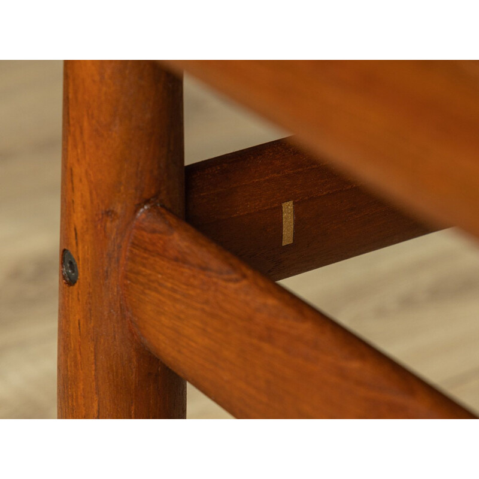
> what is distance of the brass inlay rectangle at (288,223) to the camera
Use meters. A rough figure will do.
~0.44 m
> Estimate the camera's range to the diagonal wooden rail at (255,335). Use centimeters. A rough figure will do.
~36 cm
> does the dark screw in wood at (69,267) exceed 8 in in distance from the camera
Yes
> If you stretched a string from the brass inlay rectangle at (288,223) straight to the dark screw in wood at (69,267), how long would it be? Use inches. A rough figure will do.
~3 in
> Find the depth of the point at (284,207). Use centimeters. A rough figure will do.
~43 cm
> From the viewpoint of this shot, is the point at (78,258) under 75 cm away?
Yes
